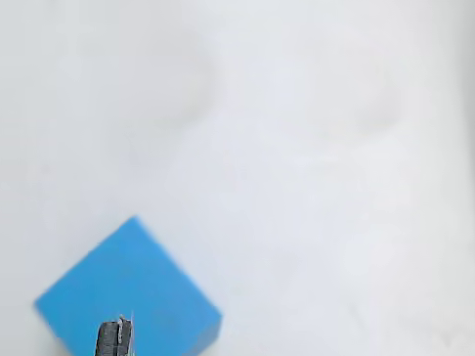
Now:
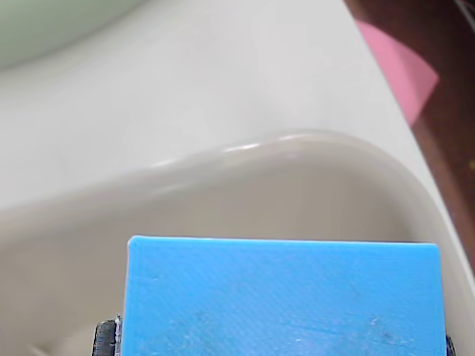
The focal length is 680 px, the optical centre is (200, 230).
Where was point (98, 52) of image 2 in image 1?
out of view
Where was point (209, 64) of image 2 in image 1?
out of view
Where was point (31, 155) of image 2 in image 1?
out of view
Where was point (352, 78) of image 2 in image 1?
out of view
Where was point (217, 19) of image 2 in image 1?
out of view
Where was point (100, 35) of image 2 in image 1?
out of view
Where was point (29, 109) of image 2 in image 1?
out of view
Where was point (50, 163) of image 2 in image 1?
out of view
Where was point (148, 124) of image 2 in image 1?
out of view
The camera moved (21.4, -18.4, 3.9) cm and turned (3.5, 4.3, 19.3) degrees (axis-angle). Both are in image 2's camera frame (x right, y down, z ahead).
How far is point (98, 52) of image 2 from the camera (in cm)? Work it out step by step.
Match in image 1: out of view, so can't triangulate
Depth ~ 36.4 cm
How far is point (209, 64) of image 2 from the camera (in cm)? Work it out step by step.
Match in image 1: out of view, so can't triangulate
Depth ~ 36.1 cm
